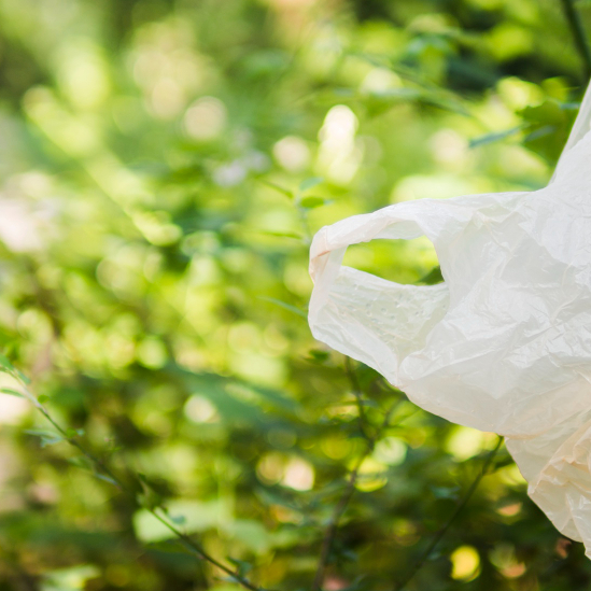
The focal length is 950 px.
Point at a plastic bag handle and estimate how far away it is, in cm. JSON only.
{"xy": [375, 298], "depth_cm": 57.4}
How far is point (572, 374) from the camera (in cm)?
51.6
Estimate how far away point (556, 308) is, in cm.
52.5
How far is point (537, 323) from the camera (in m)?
0.525
